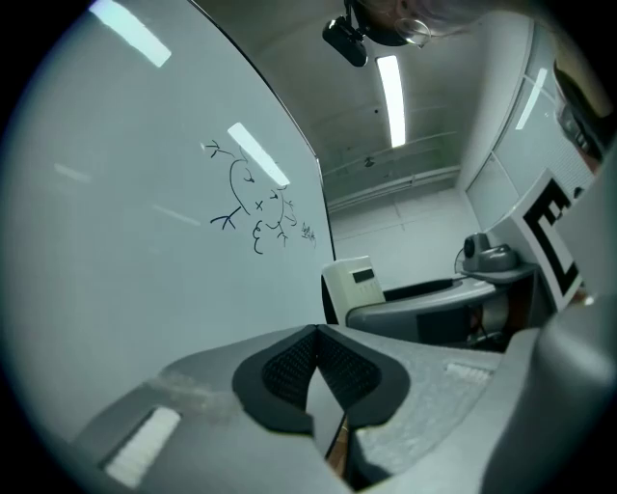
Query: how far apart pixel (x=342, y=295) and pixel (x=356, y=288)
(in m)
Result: Around 0.014 metres, point to point.
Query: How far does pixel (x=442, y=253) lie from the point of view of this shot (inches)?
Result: Maybe 75.7 inches.
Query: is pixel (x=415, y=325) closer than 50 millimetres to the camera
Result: No.
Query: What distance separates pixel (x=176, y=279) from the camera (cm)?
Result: It's about 7.4 centimetres away.
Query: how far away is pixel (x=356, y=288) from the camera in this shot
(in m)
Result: Close to 0.111 metres.
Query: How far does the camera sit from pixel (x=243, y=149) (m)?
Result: Roughly 0.153 metres.
